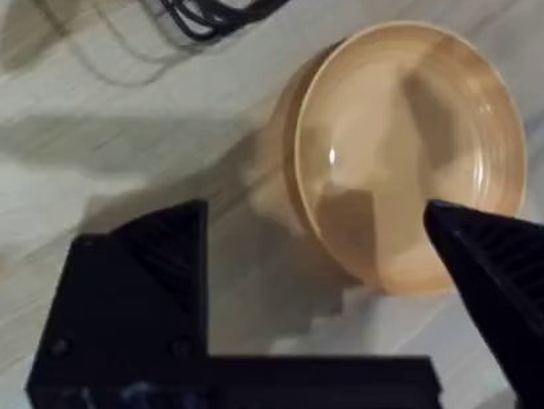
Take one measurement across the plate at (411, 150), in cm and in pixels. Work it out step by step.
Physical size ≈ 17.4 cm
Opposite edges: (328, 253), (473, 47)
Size in pixels = sqrt((473 - 328)^2 + (253 - 47)^2) = 252 px
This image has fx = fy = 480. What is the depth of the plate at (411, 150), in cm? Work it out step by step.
Depth = focal length * physical size / size in pixels = 480 * 17.4 / 252 = 33.1 cm
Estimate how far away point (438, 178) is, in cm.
33.9
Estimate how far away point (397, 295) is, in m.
0.32
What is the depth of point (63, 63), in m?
0.28
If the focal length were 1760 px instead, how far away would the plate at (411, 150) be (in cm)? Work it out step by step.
Depth = focal length * physical size / size in pixels = 1760 * 17.4 / 252 = 121.5 cm
